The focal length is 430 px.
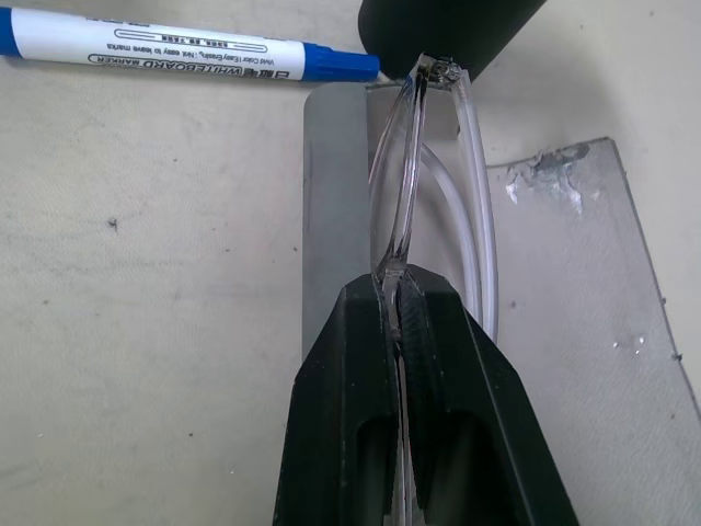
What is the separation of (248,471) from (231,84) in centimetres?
12.8

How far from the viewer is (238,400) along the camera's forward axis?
11.7cm

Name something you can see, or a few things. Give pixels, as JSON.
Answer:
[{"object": "clear-framed glasses", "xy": [400, 166]}]

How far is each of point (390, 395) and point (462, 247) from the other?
85 millimetres

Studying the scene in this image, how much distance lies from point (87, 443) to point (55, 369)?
0.02 metres

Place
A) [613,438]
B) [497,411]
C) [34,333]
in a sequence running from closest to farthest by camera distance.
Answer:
[497,411] < [34,333] < [613,438]

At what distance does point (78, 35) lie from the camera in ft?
0.44

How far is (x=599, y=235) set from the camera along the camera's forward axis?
17.2 centimetres

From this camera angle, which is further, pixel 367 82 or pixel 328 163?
pixel 367 82

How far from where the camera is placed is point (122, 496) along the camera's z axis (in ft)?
0.33

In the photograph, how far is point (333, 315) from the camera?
7.7cm

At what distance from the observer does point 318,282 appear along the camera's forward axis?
12.8 cm

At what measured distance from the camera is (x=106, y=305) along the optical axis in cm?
11.6

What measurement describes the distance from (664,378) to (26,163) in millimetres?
220

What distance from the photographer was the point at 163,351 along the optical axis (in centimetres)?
11.6

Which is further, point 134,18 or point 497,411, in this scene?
point 134,18

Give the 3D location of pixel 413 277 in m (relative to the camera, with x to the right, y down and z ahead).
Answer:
(0.012, 0.003, 0.084)

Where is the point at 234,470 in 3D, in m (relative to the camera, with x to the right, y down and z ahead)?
(-0.030, 0.054, 0.110)
